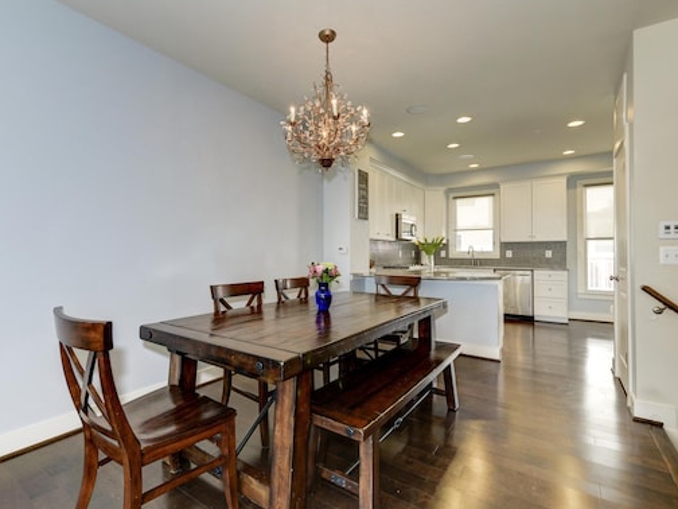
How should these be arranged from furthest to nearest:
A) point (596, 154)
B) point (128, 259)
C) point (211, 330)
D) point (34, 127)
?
point (596, 154)
point (128, 259)
point (34, 127)
point (211, 330)

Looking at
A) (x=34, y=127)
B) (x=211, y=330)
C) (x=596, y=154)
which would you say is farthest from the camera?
(x=596, y=154)

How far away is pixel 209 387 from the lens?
3054 mm

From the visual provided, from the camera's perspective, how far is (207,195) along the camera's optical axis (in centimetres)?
313

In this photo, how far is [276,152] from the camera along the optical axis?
3917 millimetres

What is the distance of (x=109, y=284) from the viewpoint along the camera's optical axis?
2.44 metres

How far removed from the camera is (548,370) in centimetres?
366

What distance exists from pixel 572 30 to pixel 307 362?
3010 millimetres

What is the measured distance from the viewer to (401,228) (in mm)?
5930

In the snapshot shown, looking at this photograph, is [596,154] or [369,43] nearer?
[369,43]

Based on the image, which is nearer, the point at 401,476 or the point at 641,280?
the point at 401,476

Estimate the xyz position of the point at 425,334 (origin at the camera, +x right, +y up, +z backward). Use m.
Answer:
(0.66, -0.62, -2.77)

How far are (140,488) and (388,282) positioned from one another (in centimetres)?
244

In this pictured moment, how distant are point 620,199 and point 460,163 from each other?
3.48 meters

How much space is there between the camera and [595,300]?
6189mm

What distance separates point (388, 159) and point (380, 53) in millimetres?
2830

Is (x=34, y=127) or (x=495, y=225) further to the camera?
(x=495, y=225)

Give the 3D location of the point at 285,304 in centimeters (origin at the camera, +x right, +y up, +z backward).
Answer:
(-42, -39, -270)

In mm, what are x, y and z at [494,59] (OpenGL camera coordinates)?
(1292, 1638, -3007)

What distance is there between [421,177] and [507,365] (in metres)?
4.29

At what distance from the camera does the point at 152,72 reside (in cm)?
271

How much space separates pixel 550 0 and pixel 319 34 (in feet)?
4.97

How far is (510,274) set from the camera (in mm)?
6342
